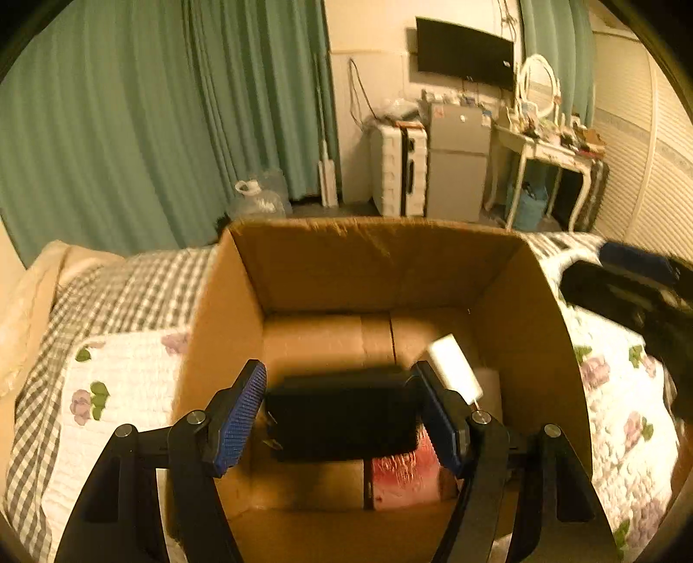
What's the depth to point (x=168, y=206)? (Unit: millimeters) Approx. 1167 millimeters
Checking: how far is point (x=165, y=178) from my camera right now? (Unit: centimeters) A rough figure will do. Approx. 111 centimeters
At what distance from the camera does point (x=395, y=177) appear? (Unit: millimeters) Approx. 1380 millimeters
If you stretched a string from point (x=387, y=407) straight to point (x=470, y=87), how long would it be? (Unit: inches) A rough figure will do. Approx. 80 inches
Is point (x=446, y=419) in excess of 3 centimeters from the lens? Yep
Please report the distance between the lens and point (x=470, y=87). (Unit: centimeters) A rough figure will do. Approx. 122 centimeters
